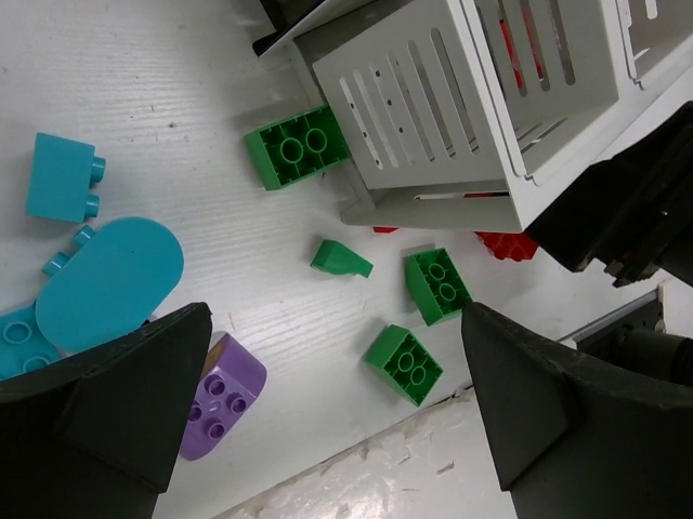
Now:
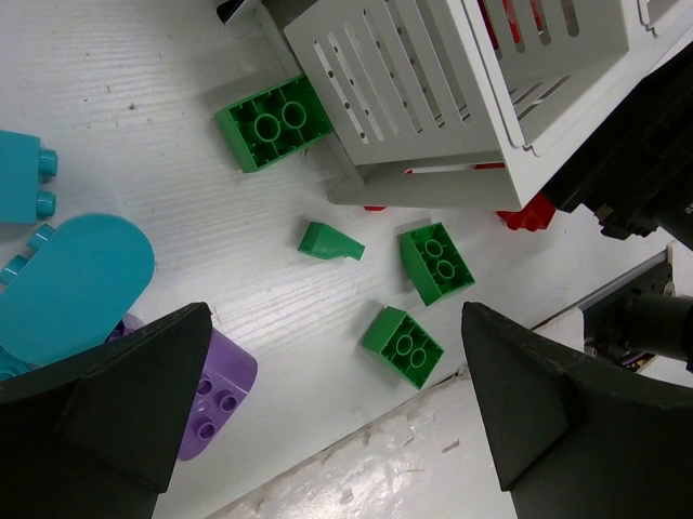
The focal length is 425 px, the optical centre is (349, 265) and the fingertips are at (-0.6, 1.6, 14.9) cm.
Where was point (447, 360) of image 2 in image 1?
[445, 381]
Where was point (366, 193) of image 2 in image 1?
[377, 215]
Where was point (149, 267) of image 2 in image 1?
[179, 269]
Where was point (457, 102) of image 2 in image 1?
[467, 134]
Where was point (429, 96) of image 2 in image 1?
[442, 129]
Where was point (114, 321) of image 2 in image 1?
[142, 318]
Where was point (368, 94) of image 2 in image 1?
[386, 125]
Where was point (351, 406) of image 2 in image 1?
[352, 419]
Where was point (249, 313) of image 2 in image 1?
[262, 321]
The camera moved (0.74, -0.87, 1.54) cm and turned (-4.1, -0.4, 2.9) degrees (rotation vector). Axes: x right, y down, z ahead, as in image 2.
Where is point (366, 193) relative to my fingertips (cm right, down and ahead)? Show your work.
Same point in image 1: (377, 215)
Lens distortion: small
With the camera's turn undone = (377, 215) rotated by (4.1, 0.4, -2.9) degrees = (377, 182)
Disparity in x = 377 - 366 = 11 px
Pixels from centre = 377 - 349 = 28 px
Depth = (focal length * move right - pixels from centre * move ahead) / disparity = (425 * 0.74 - 28 * 1.54) / 11 = (314.5 - 43.12) / 11 = 271.38 / 11 = 24.7 cm
Right of the camera = (x - centre x) * depth / focal length = (366 - 349) * 24.7 / 425 = 1.0 cm
Down from the camera = (y - centre y) * depth / focal length = (193 - 265) * 24.7 / 425 = -4.2 cm
Offset = (right, down, depth) - fingertips = (1.0, -4.2, 24.7) - (-0.6, 1.6, 14.9) = (1.6, -5.8, 9.8) cm
Is that point where the fingertips would close? no
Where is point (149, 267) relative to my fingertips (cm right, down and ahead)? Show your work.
Same point in image 1: (179, 269)
Lens distortion: small
With the camera's turn undone = (179, 269) rotated by (4.1, 0.4, -2.9) degrees = (182, 247)
Disparity in x = 182 - 149 = 33 px
Pixels from centre = 182 - 349 = -167 px
Depth = (focal length * move right - pixels from centre * move ahead) / disparity = (425 * 0.74 - (-167) * 1.54) / 33 = (314.5 - (-257.18)) / 33 = 571.68 / 33 = 17.3 cm
Right of the camera = (x - centre x) * depth / focal length = (149 - 349) * 17.3 / 425 = -8.1 cm
Down from the camera = (y - centre y) * depth / focal length = (267 - 265) * 17.3 / 425 = 0.1 cm
Offset = (right, down, depth) - fingertips = (-8.1, 0.1, 17.3) - (-0.6, 1.6, 14.9) = (-7.5, -1.5, 2.4) cm
Is that point where the fingertips would close? no
